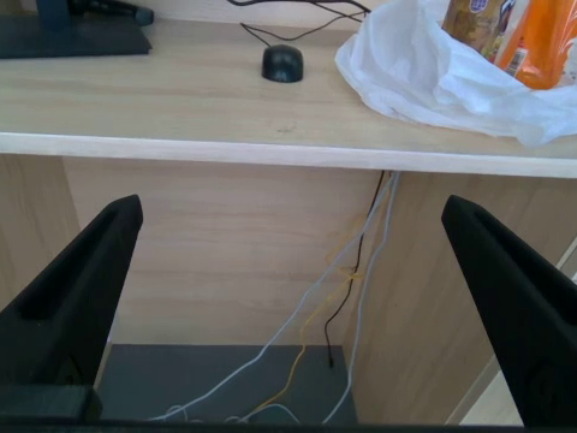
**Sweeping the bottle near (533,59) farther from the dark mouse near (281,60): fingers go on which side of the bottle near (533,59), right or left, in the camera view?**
left

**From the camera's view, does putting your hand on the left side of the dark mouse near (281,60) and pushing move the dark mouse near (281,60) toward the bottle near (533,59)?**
yes

